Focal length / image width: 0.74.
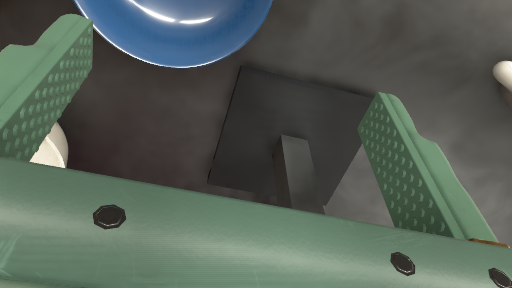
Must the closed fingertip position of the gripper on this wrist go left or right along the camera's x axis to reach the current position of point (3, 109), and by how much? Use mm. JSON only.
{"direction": "left", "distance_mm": 52}

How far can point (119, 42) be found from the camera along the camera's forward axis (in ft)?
0.754

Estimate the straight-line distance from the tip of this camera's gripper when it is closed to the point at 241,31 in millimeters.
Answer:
95

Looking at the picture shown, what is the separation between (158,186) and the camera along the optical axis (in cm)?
6.6

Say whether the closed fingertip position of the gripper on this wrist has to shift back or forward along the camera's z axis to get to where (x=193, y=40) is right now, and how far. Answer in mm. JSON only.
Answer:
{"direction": "forward", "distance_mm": 101}

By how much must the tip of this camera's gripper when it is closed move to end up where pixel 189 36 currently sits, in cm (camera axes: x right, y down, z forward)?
(-3.8, -4.6, 10.3)

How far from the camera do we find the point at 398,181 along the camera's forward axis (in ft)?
0.416

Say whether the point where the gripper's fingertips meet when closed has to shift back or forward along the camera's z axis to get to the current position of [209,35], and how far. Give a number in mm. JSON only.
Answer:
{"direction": "forward", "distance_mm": 101}

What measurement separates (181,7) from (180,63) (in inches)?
1.70

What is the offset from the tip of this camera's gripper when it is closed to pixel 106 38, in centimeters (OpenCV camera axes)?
(-8.2, -3.7, 7.5)

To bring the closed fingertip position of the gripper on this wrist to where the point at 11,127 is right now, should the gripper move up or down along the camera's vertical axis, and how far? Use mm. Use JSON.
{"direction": "down", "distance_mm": 22}

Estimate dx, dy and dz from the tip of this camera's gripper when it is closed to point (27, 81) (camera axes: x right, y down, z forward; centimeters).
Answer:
(-5.2, 0.9, -5.3)

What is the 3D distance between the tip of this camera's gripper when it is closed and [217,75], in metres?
0.151

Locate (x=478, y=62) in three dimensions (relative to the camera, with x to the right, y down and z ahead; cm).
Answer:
(17.4, -6.4, 29.8)

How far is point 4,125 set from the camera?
0.278 feet

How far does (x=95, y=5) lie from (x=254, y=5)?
0.308ft

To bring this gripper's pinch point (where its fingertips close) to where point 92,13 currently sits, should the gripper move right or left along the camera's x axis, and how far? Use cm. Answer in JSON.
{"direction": "left", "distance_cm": 8.8}

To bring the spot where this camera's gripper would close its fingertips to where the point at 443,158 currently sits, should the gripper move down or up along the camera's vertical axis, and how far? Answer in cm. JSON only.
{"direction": "down", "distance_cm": 3.0}

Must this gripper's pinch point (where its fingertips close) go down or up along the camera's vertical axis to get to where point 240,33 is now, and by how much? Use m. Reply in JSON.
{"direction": "up", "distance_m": 0.043}
